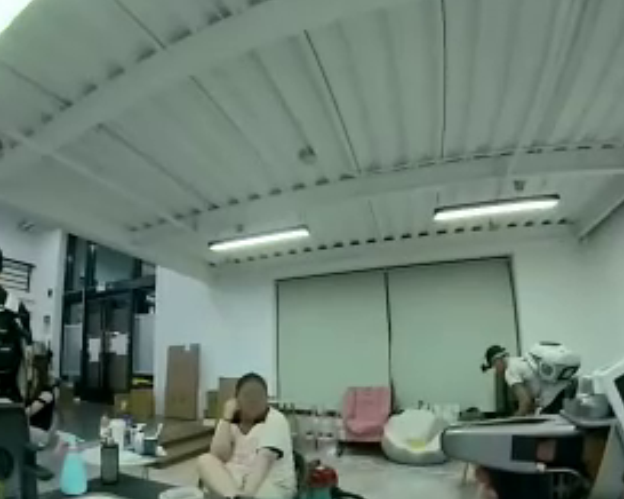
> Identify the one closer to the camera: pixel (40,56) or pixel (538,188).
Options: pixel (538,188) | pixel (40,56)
pixel (40,56)
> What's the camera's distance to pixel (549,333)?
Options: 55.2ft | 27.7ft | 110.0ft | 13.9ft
13.9ft
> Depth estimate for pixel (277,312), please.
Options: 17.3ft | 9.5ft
17.3ft
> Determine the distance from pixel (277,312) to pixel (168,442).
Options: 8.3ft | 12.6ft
8.3ft
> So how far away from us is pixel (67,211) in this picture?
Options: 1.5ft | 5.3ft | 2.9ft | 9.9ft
9.9ft
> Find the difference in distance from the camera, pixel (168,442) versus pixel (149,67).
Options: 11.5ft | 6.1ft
6.1ft
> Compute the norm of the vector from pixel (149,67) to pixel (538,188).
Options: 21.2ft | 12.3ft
12.3ft
